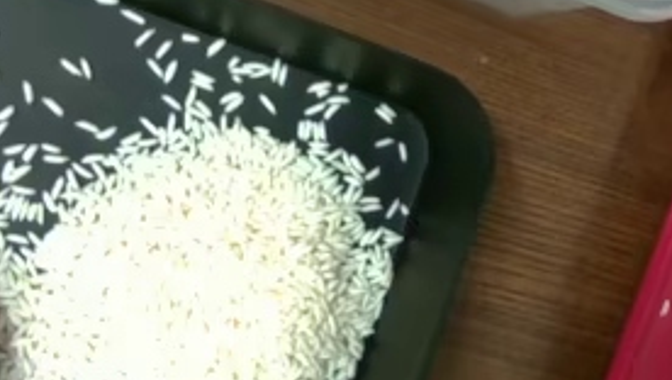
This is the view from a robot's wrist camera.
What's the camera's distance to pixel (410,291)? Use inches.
Close to 9.8 in.
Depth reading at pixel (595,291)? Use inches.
Close to 10.2 in.
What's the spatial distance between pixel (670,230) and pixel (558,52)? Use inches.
Somewhere around 2.9 in.
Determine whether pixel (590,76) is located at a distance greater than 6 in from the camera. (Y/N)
Y
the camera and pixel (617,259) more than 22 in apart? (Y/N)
N
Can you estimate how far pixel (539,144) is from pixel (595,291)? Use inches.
approx 2.1 in
